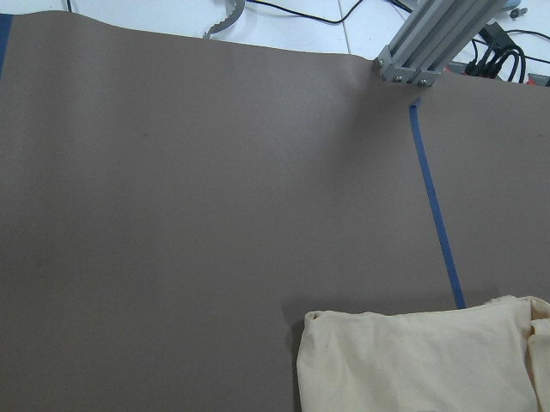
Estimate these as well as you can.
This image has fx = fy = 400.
- Need depth of the spot at pixel [216, 178] from the camera. Answer in inches.
- Along the camera's viewing axis, the spot at pixel [216, 178] is 13.4 in out.
- How distant is the spot at pixel [531, 323] from the aluminium post seen at [421, 44], in inches?
- The aluminium post seen at [421, 44] and the spot at pixel [531, 323] sit about 11.1 in from each other.
- Depth reading at the aluminium post seen at [421, 44], in inches?
- Relative to the camera, the aluminium post seen at [421, 44] sits at a depth of 15.8 in.
- How much distance lies between the spot at pixel [12, 151] and the spot at pixel [478, 372], point to point, in inches?
- Straight-line distance, the spot at pixel [12, 151] to the spot at pixel [478, 372]: 15.8 in.
- Need to know if the spot at pixel [478, 372] is further from the camera than the spot at pixel [443, 99]. Reply YES or NO.
- NO
- farther from camera: the spot at pixel [485, 204] or the spot at pixel [479, 390]?
- Between the spot at pixel [479, 390] and the spot at pixel [485, 204], the one that lies farther from the camera is the spot at pixel [485, 204].
- Would you say the spot at pixel [531, 323] or the spot at pixel [12, 151] is farther from the camera?
- Of the spot at pixel [531, 323] and the spot at pixel [12, 151], the one sitting further away is the spot at pixel [531, 323].
- Q: distance between the spot at pixel [216, 178] and the spot at pixel [485, 204], in inches?
- The distance separating the spot at pixel [216, 178] and the spot at pixel [485, 204] is roughly 11.0 in.
